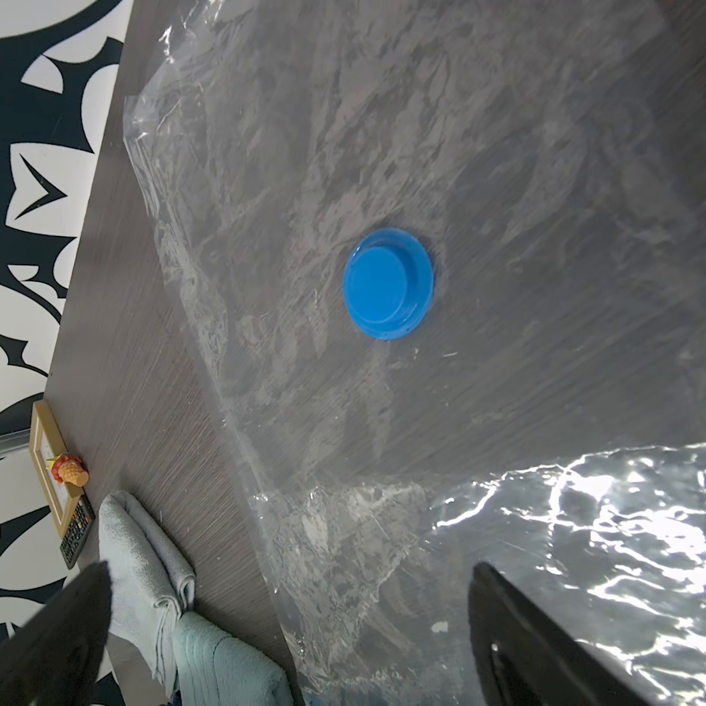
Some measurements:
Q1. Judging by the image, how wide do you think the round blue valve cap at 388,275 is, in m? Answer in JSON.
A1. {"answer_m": 0.046}

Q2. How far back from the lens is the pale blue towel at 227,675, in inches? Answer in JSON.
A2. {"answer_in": 13.8}

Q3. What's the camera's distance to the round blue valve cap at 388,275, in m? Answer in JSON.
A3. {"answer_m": 0.198}

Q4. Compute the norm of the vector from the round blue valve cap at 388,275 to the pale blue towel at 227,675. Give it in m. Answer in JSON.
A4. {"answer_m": 0.354}

